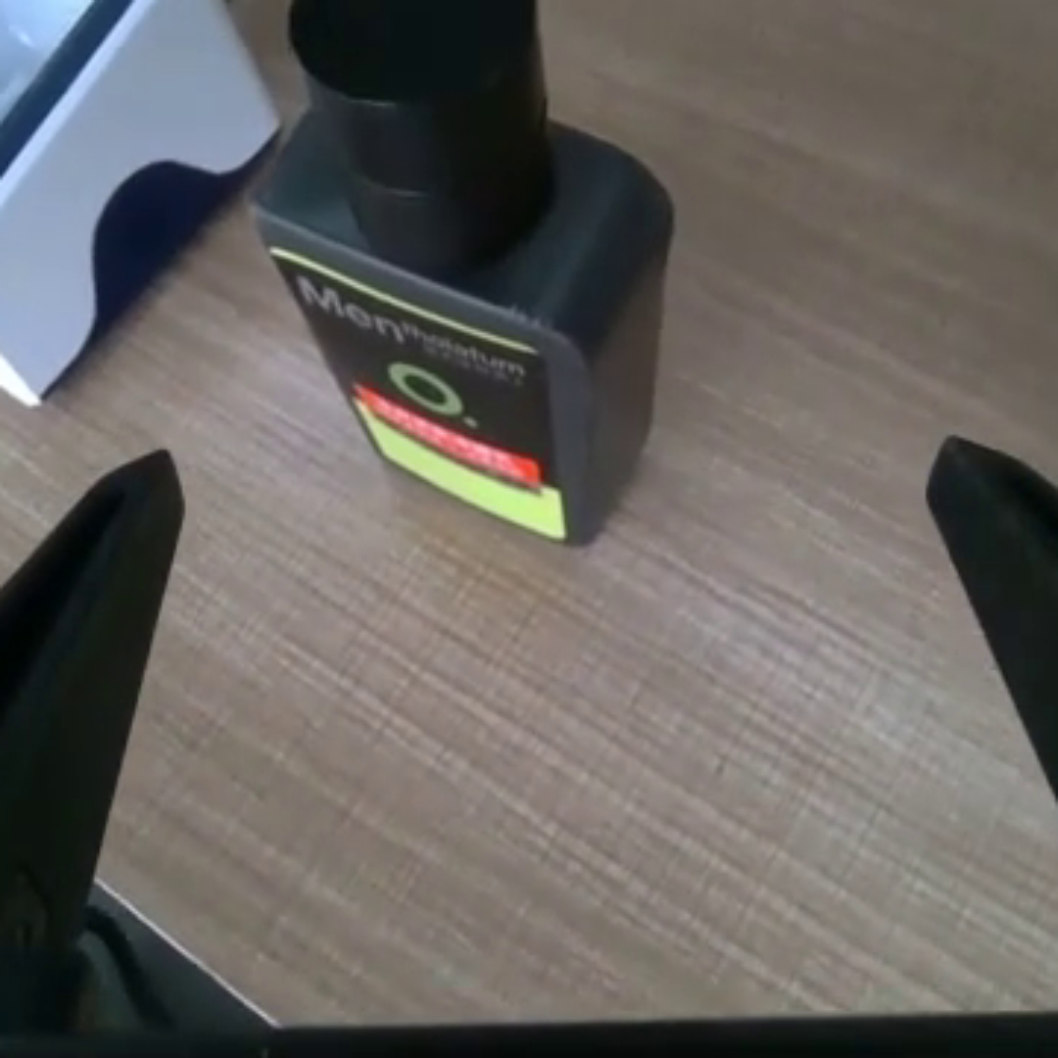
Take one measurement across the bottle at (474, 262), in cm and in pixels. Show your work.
Actual size ≈ 6.2 cm
Opposite edges: (263, 236), (659, 285)
Size in the image = √((659 − 263)² + (285 − 236)²) = 399 px
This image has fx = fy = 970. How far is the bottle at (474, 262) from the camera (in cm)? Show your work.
Distance from the camera = focal length × actual size ÷ size in the image = 970 × 6.2 ÷ 399 = 15.1 cm
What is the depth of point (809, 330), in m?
0.241
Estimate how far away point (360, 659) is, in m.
0.226
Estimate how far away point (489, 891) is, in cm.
20.6
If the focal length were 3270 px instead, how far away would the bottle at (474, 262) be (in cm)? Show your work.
Distance from the camera = focal length × actual size ÷ size in the image = 3270 × 6.2 ÷ 399 = 50.8 cm
